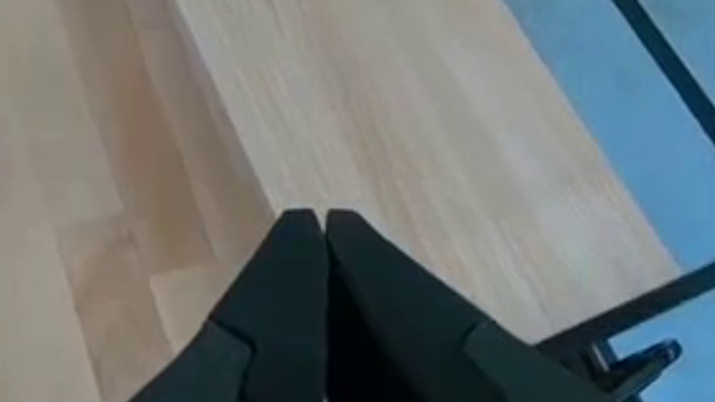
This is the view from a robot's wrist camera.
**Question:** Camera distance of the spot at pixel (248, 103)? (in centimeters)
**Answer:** The spot at pixel (248, 103) sits about 41.4 cm away.

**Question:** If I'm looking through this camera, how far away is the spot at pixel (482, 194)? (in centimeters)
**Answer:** The camera is 43.7 cm from the spot at pixel (482, 194).

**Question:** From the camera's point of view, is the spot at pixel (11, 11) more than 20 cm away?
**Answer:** yes

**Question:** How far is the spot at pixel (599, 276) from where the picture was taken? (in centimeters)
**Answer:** It's 43.9 cm away.

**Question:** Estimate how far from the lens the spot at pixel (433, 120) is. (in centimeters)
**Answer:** The depth is 44.7 cm.

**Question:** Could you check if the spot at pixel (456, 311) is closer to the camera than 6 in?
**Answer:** yes

